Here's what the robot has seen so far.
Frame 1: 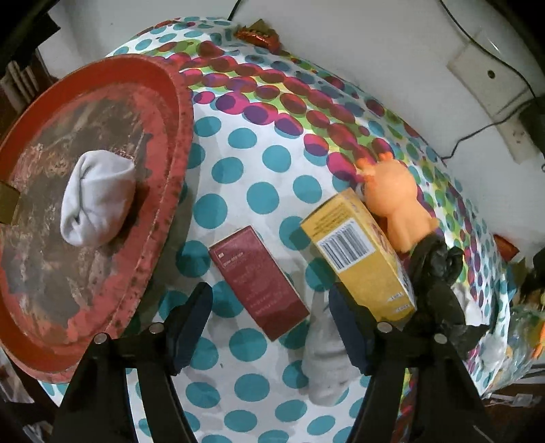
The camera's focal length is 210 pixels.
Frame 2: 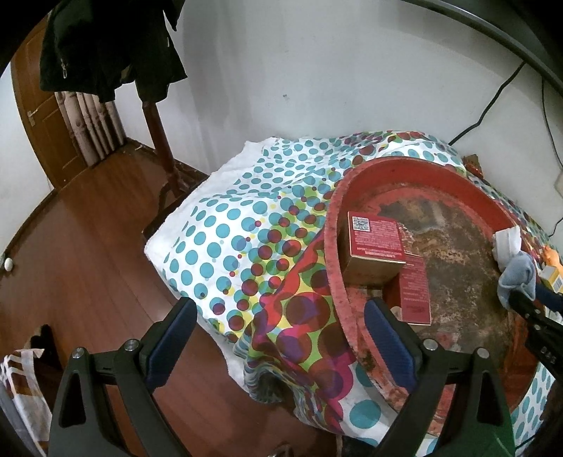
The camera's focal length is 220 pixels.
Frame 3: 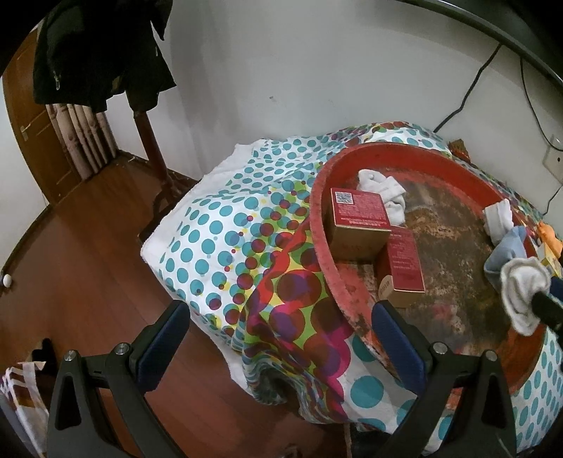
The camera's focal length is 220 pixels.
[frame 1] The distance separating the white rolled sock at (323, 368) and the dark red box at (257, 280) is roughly 6.8 centimeters.
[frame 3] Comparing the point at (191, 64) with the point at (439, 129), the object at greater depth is the point at (191, 64).
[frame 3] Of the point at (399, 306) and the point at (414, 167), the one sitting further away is the point at (414, 167).
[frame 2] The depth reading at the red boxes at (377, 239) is 14.6 centimeters.
